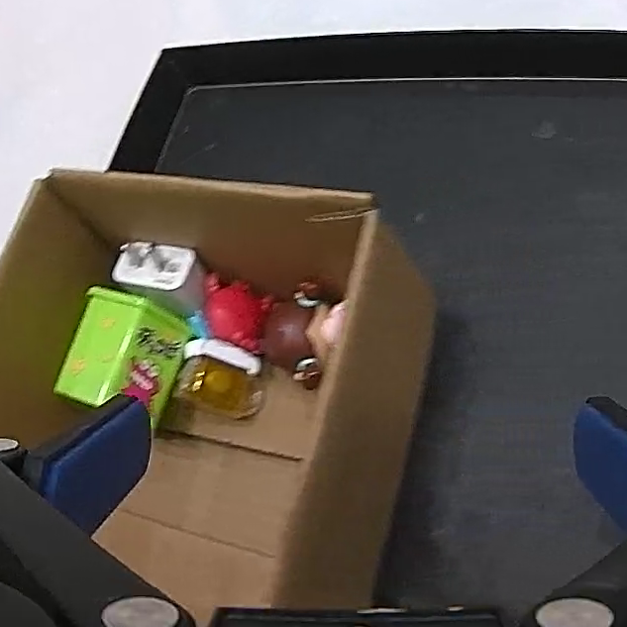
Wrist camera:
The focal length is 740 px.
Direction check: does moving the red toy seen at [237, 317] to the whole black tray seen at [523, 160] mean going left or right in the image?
right

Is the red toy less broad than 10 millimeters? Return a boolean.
false

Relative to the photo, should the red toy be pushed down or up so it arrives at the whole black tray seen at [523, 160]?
up

